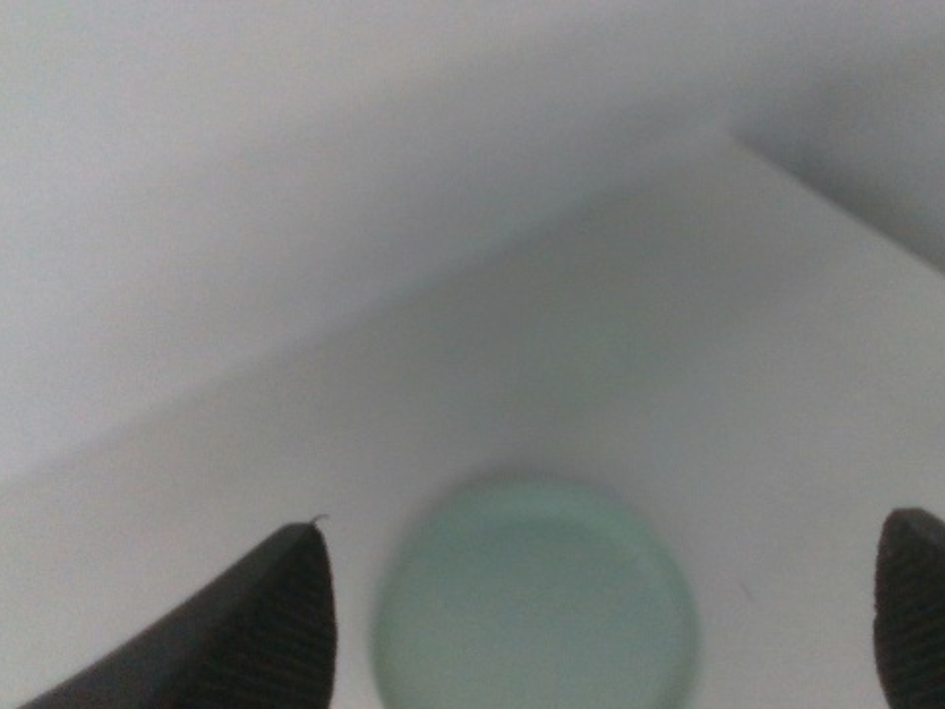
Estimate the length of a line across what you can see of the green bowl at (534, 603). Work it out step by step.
Actual span ≈ 19.1 cm
Opposite edges: (380, 592), (690, 592)
Apparent span = 690 - 380 = 310 px
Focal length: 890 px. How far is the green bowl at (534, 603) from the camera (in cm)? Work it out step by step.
Depth = focal length × actual span / apparent span = 890 × 19.1 / 310 = 54.8 cm
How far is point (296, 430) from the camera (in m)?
0.638
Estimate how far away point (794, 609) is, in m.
0.558
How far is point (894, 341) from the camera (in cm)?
72.9
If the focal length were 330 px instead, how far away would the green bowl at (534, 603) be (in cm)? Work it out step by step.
Depth = focal length × actual span / apparent span = 330 × 19.1 / 310 = 20.3 cm
